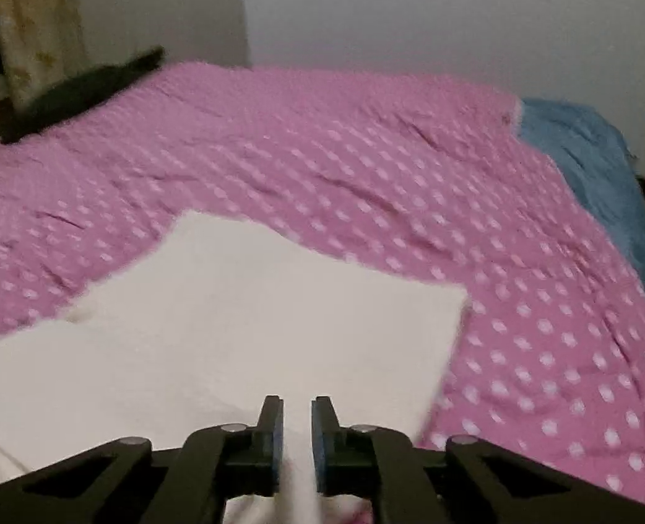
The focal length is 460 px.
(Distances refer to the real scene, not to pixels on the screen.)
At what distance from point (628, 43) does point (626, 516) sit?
2132 millimetres

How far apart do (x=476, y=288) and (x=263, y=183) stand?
22.9 cm

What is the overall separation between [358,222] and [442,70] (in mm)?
785

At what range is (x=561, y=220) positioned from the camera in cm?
38.1

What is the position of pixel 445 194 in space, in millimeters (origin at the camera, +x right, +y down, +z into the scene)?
(112, -62, 407)

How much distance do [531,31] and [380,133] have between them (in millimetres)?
1642

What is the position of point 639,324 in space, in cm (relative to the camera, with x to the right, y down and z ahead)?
(23.1, 4.1, 27.5)

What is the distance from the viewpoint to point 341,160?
0.450 m

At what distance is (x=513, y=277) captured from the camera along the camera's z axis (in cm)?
34.0

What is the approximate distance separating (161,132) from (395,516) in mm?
667

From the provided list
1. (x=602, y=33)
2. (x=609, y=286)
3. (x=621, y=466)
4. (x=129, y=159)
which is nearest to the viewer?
(x=621, y=466)

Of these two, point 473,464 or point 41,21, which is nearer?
point 473,464

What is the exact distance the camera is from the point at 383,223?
396mm

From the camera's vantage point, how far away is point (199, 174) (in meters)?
0.493

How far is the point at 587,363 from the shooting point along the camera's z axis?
0.265 m

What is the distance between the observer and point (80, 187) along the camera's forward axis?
522mm

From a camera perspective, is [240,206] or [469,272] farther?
[240,206]

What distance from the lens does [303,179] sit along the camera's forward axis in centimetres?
44.5

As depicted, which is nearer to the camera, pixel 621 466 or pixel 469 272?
pixel 621 466

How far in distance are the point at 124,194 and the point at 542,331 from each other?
0.435 m

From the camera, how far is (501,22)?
1638mm

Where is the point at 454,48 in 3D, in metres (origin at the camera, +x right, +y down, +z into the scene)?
(0.572, -0.918, 1.766)

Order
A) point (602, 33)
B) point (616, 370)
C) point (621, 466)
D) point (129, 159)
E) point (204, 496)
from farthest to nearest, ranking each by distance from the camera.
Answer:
point (602, 33) → point (129, 159) → point (616, 370) → point (621, 466) → point (204, 496)
